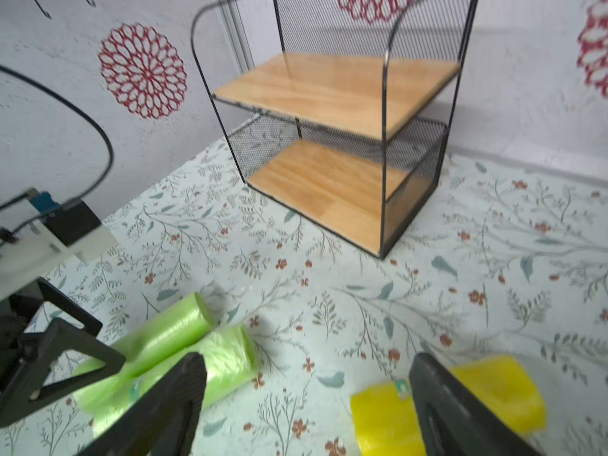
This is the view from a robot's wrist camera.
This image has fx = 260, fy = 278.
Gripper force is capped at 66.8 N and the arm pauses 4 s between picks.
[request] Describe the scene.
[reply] A black mesh rack with two flat tiers stands on a white surface patterned with leaves and small flowers. Light green objects lie at the lower left and something yellow is at the lower right, near dark gripper fingers. The pale backdrop has round red floral designs, and part of a robotic device shows on the left.
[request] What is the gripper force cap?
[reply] The gripper force is capped at 66.8 N.
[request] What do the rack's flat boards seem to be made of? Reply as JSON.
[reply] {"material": "wood"}
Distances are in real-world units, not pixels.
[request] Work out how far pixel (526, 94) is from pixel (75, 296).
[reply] 0.753 m.
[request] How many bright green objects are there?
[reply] Two green objects
